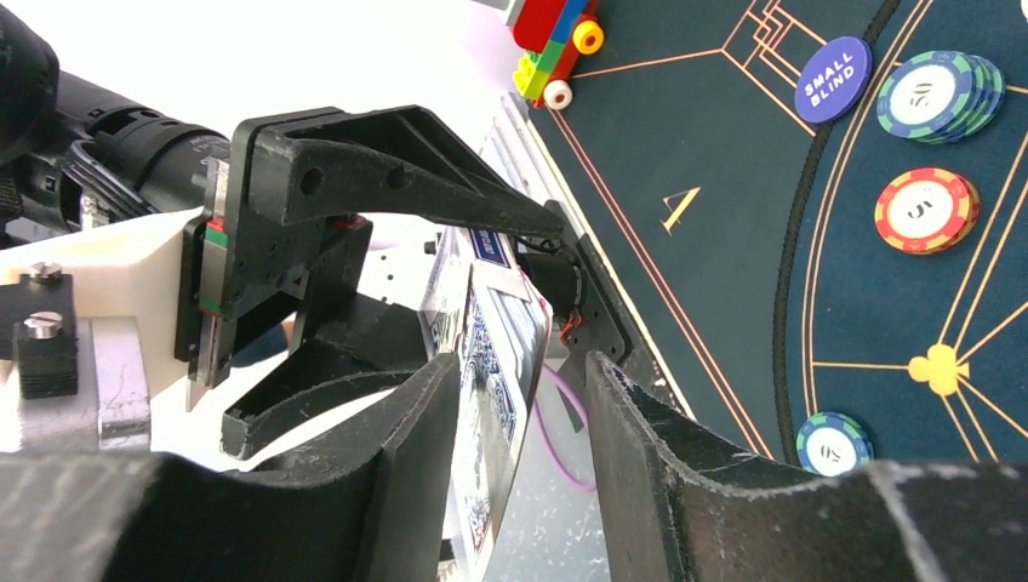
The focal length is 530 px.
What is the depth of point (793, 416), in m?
0.319
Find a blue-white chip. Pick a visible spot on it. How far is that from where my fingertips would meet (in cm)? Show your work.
Where the fingertips would meet: at (516, 391), depth ≈ 14.8 cm
Blue-white chip: at (833, 441), depth ≈ 28.7 cm
Forward = object depth - fingertip depth = 28.7 - 14.8 = 13.9 cm
Right of the fingertips ≈ 17.2 cm
Down from the fingertips ≈ 5.3 cm
Distance = √(forward² + right² + down²) = √(13.9² + 17.2² + 5.3²) = 22.7 cm
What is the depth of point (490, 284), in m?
0.160
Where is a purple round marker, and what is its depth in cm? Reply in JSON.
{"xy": [837, 69], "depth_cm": 29.6}
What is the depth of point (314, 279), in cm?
20.6
